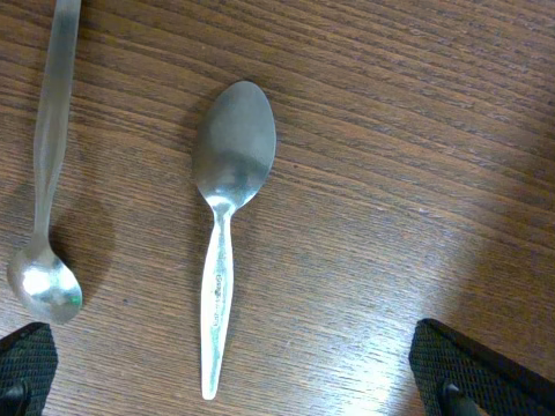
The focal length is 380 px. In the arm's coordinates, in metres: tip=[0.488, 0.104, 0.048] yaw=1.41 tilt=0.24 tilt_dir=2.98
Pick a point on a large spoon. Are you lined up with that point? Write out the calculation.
Large spoon: pixel (226, 220)
Going straight down, the gripper lands at: (233, 272)
Offset right in the image ~ -0.002 m
Offset up in the image ~ 0.021 m
Image right, in the arm's axes = (cos(yaw), sin(yaw)) = (cos(1.41), sin(1.41)) = (0.160, 0.987)
Image up, in the arm's axes = (-sin(yaw), cos(yaw)) = (-0.987, 0.160)
Move = offset right * image right + offset up * image up = -0.002 * (0.160, 0.987) + 0.021 * (-0.987, 0.160) = (-0.021, 0.001) m
Goal = tip + move = (0.488, 0.104) + (-0.021, 0.001) = (0.467, 0.105) m
Length of the move = sqrt((-0.021)**2 + 0.001**2) = 0.021 m
Lined up (within 0.02 m)? 0.021 >= 0.02, so no
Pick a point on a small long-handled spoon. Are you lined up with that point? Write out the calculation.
Small long-handled spoon: pixel (47, 173)
Going straight down, the gripper lands at: (233, 272)
Offset right in the image ~ -0.063 m
Offset up in the image ~ 0.037 m
Image right, in the arm's axes = (cos(yaw), sin(yaw)) = (cos(1.41), sin(1.41)) = (0.160, 0.987)
Image up, in the arm's axes = (-sin(yaw), cos(yaw)) = (-0.987, 0.160)
Move = offset right * image right + offset up * image up = -0.063 * (0.160, 0.987) + 0.037 * (-0.987, 0.160) = (-0.047, -0.056) m
Goal = tip + move = (0.488, 0.104) + (-0.047, -0.056) = (0.441, 0.048) m
Length of the move = sqrt((-0.047)**2 + (-0.056)**2) = 0.073 m
Lined up (within 0.02 m)? 0.073 >= 0.02, so no
